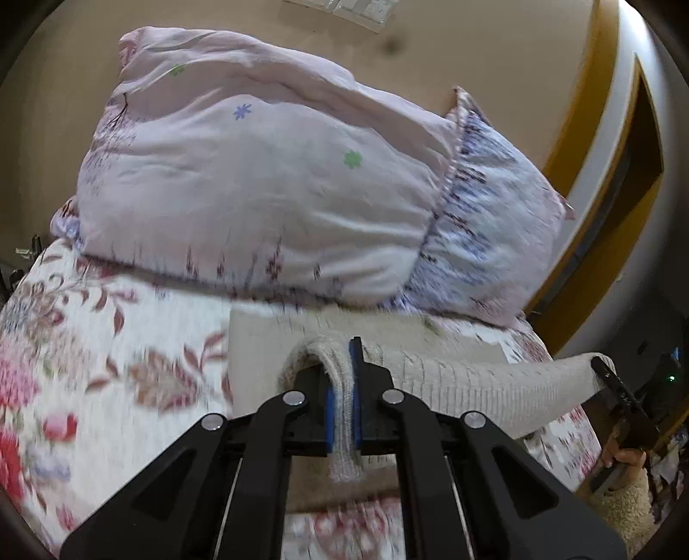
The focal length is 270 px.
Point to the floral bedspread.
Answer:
(86, 353)

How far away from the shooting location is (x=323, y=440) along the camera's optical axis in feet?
0.208

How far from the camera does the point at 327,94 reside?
0.246 metres

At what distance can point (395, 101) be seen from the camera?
288 mm

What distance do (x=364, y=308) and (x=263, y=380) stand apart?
205 millimetres

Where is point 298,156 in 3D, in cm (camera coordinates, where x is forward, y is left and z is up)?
(25.6, 4.8, 13.3)

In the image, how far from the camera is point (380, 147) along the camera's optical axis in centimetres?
29.9

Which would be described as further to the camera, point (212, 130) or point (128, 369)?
point (212, 130)

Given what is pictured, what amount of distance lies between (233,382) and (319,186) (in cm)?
22.4

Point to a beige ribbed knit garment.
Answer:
(487, 388)

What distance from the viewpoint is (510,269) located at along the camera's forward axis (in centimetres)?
47.2

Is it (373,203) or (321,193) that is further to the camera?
(373,203)

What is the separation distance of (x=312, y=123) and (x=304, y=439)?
0.288m

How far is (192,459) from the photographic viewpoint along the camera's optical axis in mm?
51

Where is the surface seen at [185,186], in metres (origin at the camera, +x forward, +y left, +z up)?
(0.231, 0.166, 0.101)

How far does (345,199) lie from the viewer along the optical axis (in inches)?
11.76

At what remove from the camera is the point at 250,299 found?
33.7 cm

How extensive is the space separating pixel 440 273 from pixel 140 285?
0.473m
